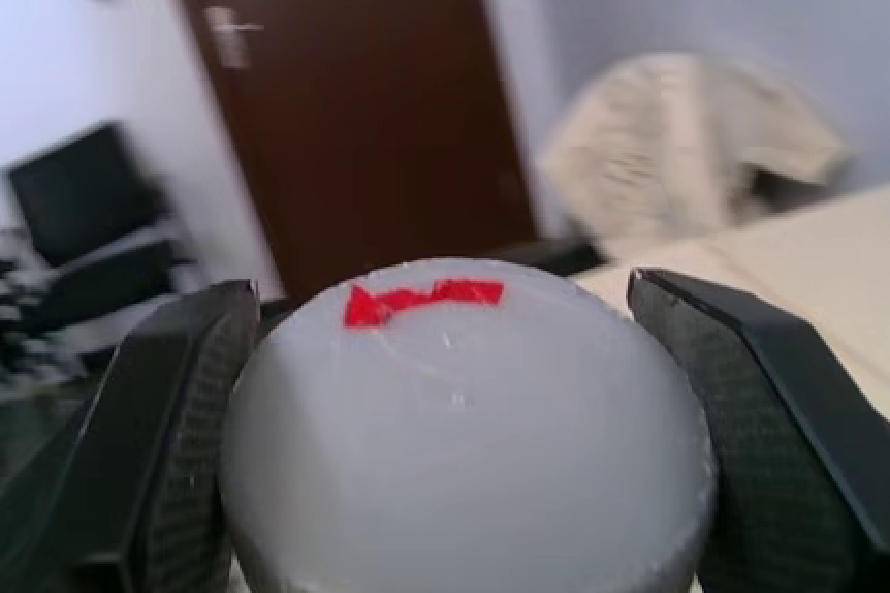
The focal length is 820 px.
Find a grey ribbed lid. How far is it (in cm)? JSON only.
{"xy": [467, 488], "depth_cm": 7.2}
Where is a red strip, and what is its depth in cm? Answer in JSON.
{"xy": [366, 308], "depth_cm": 9.0}
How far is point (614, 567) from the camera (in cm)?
6.8
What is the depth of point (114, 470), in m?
0.063
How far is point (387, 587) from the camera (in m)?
0.067
